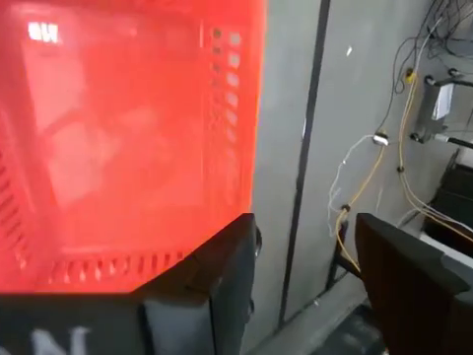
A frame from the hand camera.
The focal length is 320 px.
Prompt: Could you tell me how far to the left or right the orange basket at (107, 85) is from the fingers?
Response: Left 10cm

Prompt: In the wrist camera, up or down from the end effector centerline, how far is the orange basket?
Response: Up 4cm

Prompt: Tell me how much farther the gripper must advance to line up with the orange basket.
Response: 8cm

